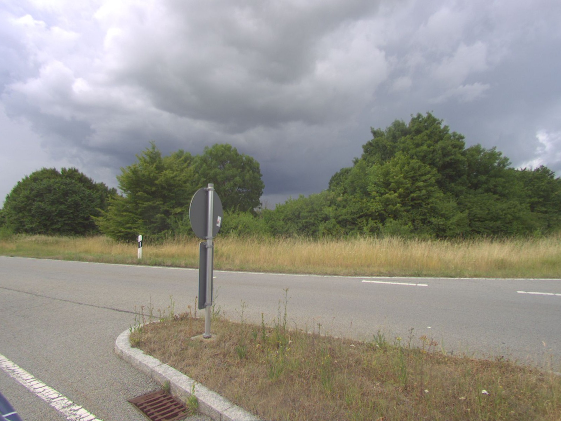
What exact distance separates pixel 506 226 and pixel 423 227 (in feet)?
18.8

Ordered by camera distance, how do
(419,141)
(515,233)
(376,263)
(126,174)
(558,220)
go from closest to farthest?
(376,263), (126,174), (515,233), (419,141), (558,220)

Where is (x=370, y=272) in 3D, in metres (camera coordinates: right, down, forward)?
(2.81, 1.88, 11.15)

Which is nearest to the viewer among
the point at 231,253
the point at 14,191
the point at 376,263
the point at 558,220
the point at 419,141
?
the point at 376,263

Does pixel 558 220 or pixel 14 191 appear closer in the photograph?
pixel 558 220

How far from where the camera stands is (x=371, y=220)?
21303 millimetres

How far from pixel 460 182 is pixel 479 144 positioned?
4.54m

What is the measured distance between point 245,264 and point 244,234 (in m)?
8.08

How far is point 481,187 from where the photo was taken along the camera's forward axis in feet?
88.5

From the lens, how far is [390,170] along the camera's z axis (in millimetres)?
25000

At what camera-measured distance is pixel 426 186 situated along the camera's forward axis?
2471cm

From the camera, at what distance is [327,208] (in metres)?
23.6

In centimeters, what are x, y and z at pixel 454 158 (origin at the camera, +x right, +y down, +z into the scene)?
(1215, -352, 2536)

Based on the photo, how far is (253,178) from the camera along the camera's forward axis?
28699 mm

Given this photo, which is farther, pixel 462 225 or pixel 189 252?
pixel 462 225

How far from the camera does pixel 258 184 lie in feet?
95.0

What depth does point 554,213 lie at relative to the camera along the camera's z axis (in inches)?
1188

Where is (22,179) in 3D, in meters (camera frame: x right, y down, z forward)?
(-32.30, -3.80, 41.80)

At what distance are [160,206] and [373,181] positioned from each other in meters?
14.3

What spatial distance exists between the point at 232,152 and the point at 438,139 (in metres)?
16.3

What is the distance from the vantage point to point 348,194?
88.1 feet

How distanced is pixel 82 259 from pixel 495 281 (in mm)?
14500

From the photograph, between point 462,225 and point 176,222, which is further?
point 462,225
